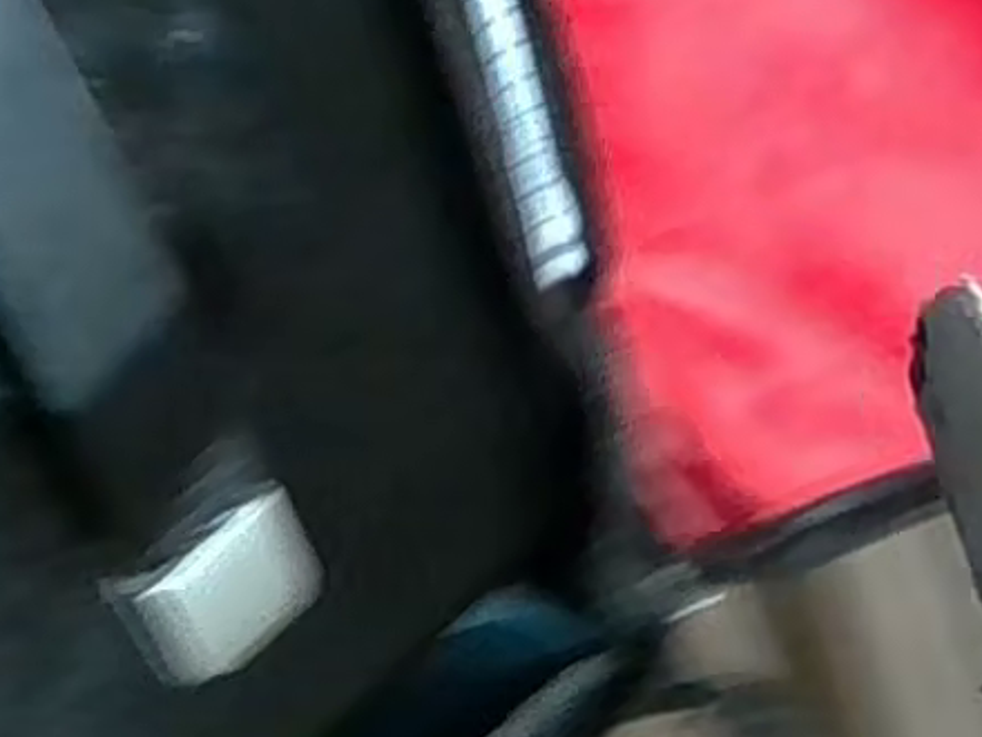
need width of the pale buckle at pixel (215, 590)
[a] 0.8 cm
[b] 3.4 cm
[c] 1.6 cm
[b] 3.4 cm
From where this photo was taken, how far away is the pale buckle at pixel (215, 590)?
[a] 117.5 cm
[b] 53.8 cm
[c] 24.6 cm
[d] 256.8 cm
[c] 24.6 cm
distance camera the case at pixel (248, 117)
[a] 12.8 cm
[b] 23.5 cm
[b] 23.5 cm
